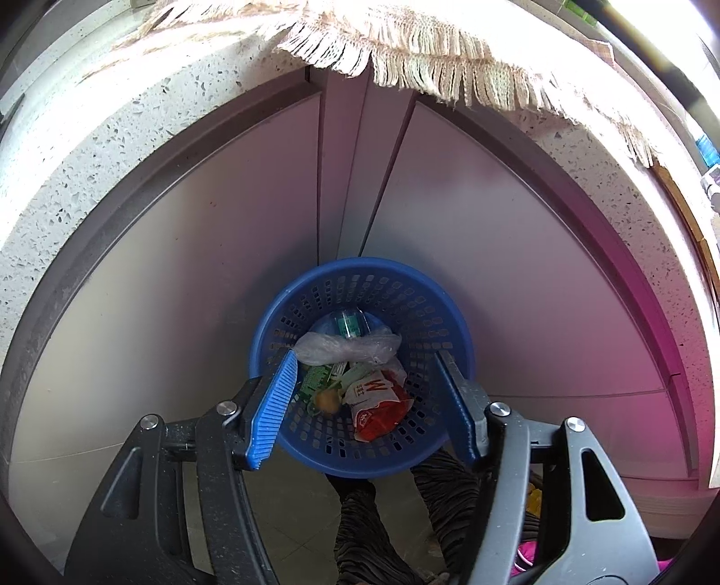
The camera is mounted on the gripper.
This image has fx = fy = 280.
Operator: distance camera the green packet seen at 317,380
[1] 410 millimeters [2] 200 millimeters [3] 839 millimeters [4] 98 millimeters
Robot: 1
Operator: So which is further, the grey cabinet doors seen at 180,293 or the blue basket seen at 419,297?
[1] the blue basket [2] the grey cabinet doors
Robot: 1
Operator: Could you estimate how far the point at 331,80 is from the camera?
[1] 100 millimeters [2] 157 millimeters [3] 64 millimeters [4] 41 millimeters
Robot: 2
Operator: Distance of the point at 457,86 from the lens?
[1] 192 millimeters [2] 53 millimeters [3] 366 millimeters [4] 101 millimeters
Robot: 4
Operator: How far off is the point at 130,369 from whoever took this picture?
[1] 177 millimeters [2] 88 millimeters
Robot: 1
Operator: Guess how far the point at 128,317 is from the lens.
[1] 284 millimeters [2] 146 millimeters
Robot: 2
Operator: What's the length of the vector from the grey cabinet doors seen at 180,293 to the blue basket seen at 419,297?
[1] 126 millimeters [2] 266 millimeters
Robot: 2
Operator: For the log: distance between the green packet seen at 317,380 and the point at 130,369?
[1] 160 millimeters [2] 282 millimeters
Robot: 2
